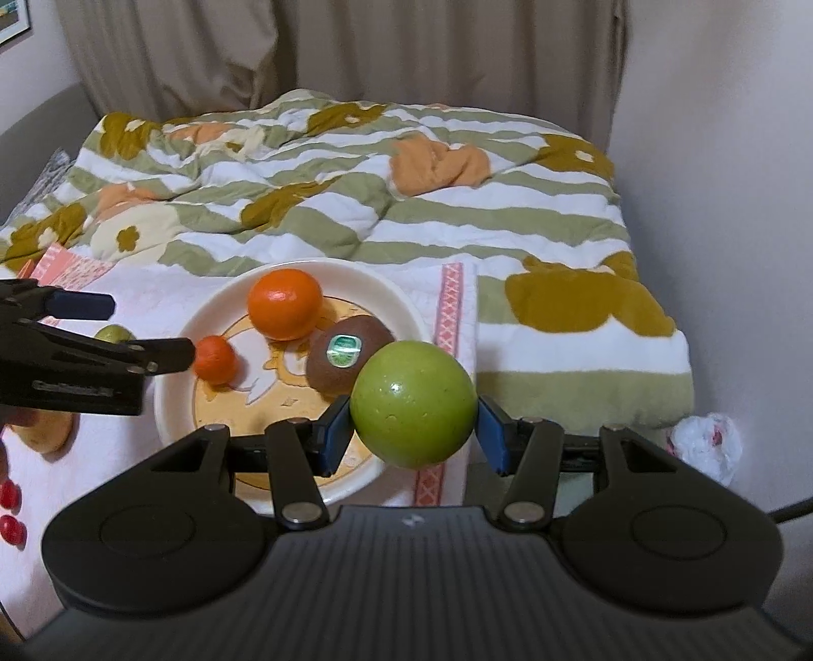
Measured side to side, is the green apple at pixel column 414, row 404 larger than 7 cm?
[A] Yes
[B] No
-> B
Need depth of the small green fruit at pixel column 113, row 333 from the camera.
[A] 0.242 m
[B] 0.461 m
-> A
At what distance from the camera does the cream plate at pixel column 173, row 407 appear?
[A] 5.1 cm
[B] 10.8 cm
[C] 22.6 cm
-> C
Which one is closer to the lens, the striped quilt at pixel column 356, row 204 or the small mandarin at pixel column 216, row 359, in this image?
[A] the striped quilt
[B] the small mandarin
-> B
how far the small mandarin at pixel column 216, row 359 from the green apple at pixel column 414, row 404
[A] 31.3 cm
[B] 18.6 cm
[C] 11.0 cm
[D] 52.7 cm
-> B
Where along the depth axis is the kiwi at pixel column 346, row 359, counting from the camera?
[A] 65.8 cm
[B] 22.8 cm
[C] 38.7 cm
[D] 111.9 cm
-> B
